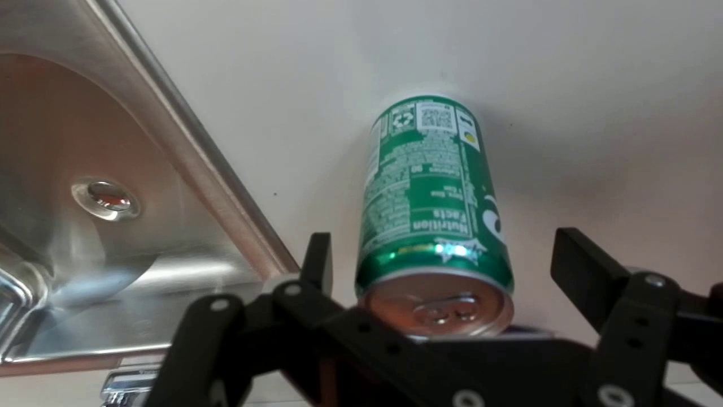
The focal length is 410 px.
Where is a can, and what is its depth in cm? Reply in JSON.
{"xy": [435, 283], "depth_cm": 13.4}
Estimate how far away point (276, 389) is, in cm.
49.4
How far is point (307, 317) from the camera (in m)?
0.103
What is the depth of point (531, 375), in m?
0.087
